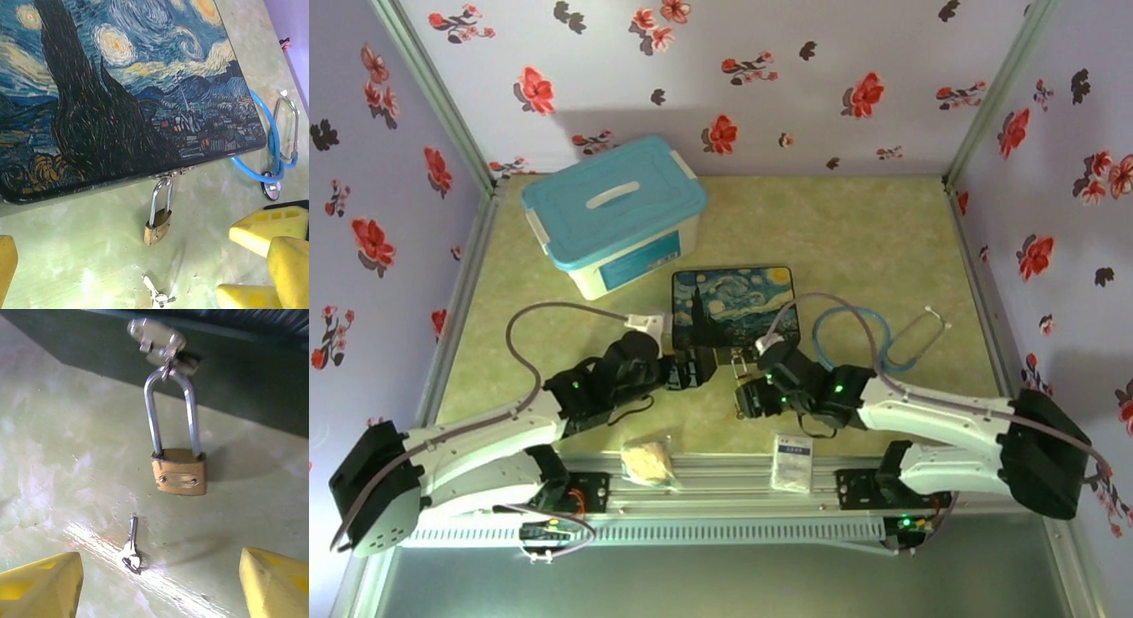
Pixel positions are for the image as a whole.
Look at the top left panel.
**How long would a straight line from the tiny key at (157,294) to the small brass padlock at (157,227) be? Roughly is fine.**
6cm

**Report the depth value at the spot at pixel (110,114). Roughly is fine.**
15cm

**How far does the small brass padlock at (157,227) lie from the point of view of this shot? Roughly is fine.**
22cm

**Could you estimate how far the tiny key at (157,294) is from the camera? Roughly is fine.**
23cm

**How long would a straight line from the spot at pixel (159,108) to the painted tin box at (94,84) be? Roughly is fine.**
5cm

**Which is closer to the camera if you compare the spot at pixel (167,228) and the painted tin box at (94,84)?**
the painted tin box at (94,84)

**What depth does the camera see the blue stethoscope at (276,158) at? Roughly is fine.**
42cm

